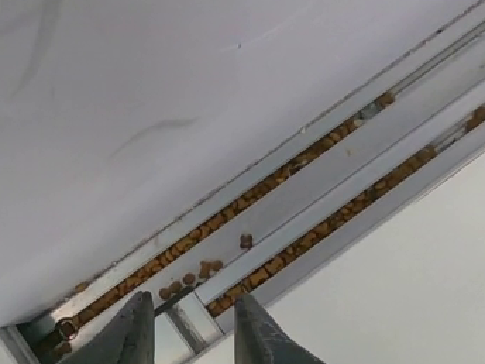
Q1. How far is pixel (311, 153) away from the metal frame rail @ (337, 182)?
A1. 0.024 m

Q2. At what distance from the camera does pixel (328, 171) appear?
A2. 0.335 m

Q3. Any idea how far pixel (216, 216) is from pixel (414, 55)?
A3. 0.158 m

